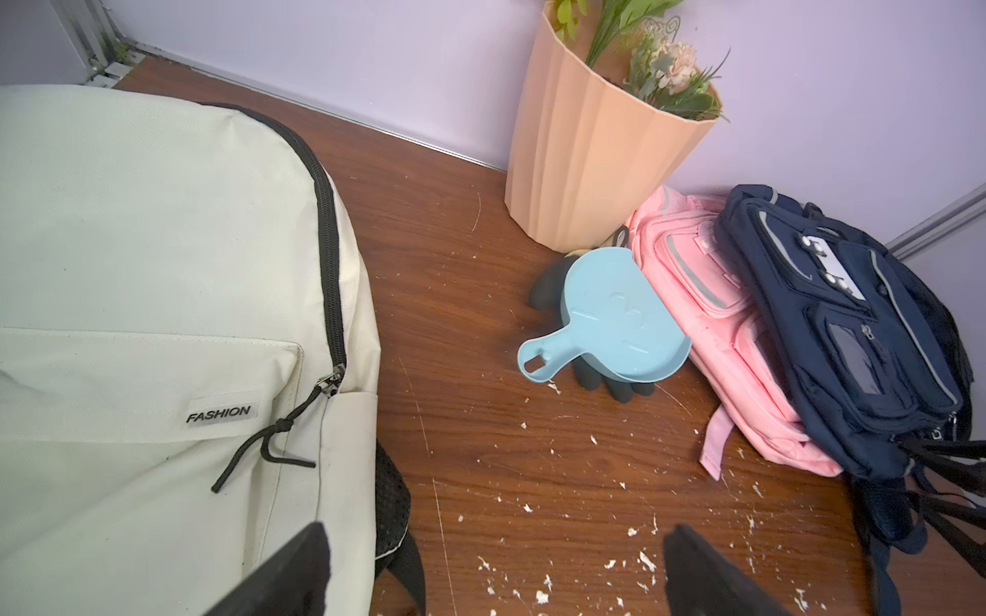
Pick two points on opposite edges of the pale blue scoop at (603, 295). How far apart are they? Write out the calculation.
Real span: about 13.6 cm
Endpoints: (603, 248), (604, 375)
Span in pixels = sqrt((604 - 603)^2 + (375 - 248)^2) = 127 px
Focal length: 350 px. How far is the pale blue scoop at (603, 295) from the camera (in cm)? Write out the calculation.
Depth = focal length * real span / span in pixels = 350 * 13.6 / 127 = 37.5 cm
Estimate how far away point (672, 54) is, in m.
0.319
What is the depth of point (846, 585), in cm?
34.4
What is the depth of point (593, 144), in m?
0.318
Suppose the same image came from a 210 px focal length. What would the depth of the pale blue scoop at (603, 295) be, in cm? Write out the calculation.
Depth = focal length * real span / span in pixels = 210 * 13.6 / 127 = 22.5 cm
